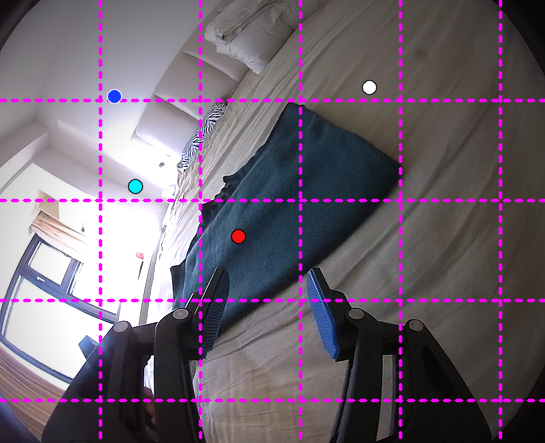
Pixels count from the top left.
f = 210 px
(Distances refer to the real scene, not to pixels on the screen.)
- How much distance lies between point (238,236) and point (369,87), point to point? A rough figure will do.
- 1 foot
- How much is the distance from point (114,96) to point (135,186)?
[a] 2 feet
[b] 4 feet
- [b]
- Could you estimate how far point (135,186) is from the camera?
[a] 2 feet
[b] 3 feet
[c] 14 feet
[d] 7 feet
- [d]
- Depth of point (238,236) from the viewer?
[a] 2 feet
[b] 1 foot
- [b]
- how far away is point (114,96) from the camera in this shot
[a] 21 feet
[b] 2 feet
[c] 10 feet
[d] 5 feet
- [d]
